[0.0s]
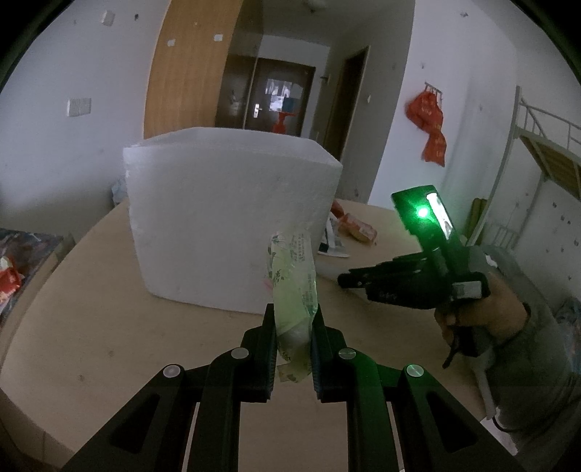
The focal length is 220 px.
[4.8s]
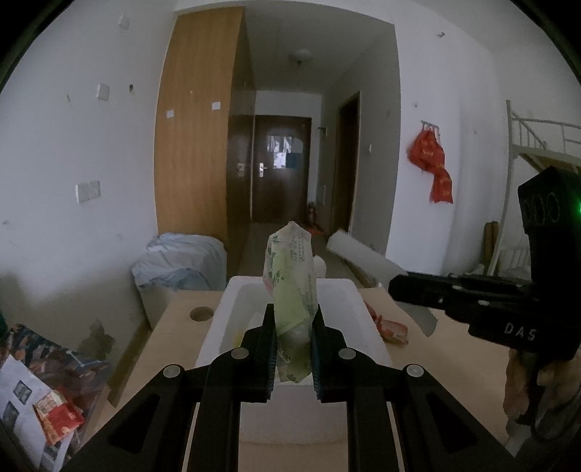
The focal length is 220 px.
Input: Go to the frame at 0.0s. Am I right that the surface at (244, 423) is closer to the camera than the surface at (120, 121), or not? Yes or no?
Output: yes
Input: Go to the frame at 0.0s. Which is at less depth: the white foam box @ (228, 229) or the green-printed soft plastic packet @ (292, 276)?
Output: The green-printed soft plastic packet is closest.
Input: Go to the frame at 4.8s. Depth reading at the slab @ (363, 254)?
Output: That's 15.7 cm.
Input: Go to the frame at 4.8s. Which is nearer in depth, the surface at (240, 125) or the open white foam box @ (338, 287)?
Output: The nearer one is the open white foam box @ (338, 287).
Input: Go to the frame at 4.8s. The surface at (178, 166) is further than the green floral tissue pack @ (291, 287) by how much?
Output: Just about 130.1 cm.
